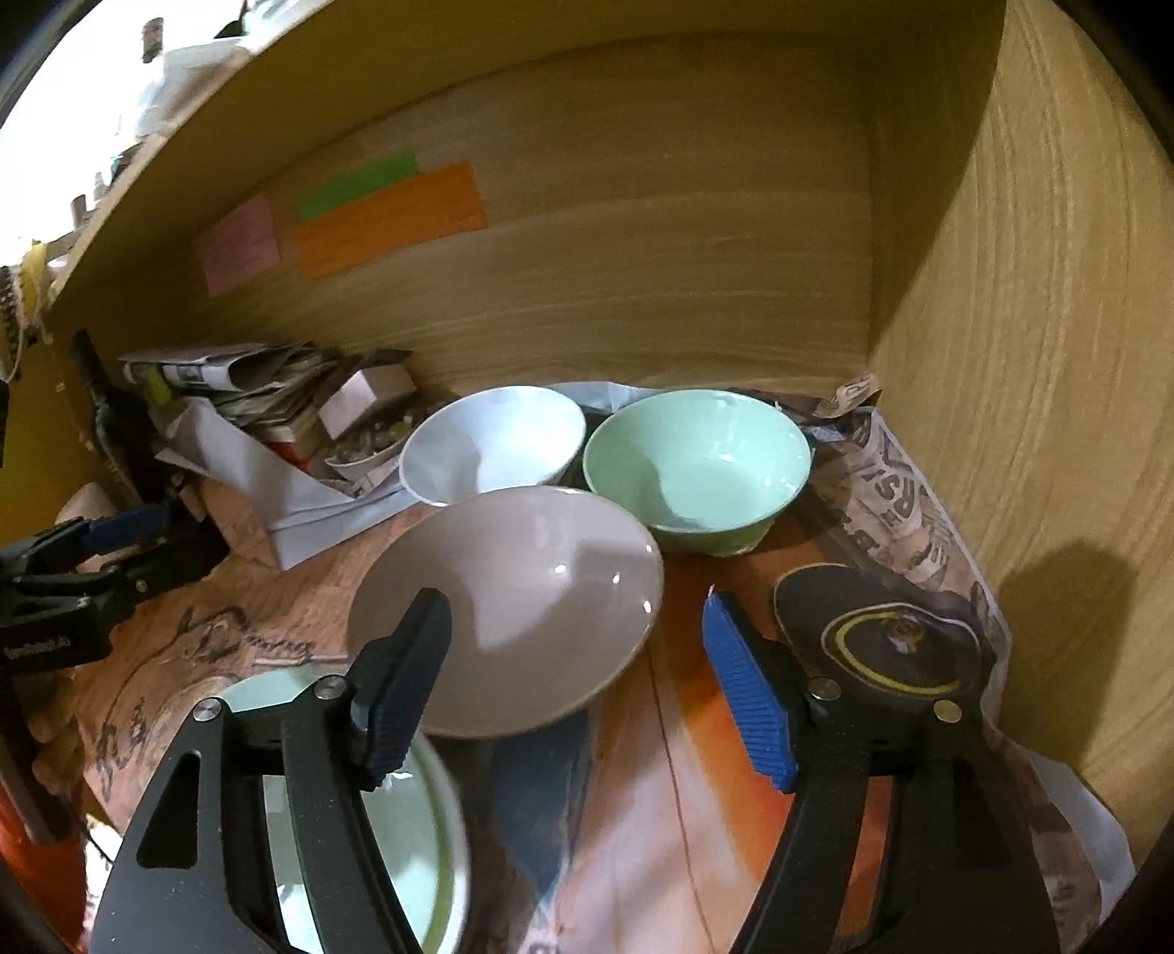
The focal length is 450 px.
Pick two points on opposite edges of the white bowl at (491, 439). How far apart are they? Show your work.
Physical size ≈ 14.8 cm
Edge pixels: (398, 461), (586, 423)
Apparent size = √((586 − 398)² + (461 − 423)²) = 192 px
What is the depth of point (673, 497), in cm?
31.6
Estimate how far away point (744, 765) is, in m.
0.156
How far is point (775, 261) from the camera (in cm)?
30.2
